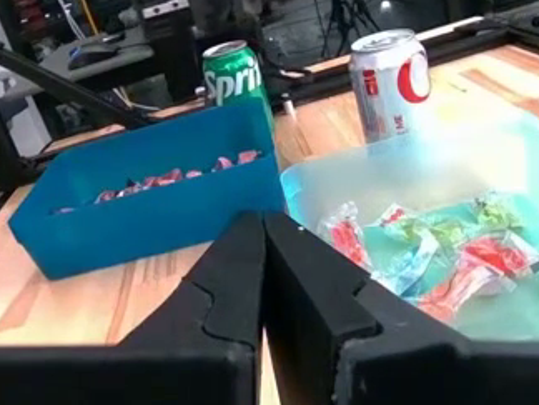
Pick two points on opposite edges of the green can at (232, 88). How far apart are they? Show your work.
True span ≈ 6.4 cm
Edges: (209, 94), (262, 81)
Span in pixels = √((262 − 209)² + (94 − 81)²) = 55 px
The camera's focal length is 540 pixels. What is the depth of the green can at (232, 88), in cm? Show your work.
Distance from the camera = focal length × true span ÷ span in pixels = 540 × 6.4 ÷ 55 = 62.8 cm
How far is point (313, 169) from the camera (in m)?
0.419
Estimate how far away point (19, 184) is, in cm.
79.2
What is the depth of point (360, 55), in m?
0.459
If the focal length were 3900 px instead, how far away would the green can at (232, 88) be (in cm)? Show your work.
Distance from the camera = focal length × true span ÷ span in pixels = 3900 × 6.4 ÷ 55 = 453.8 cm
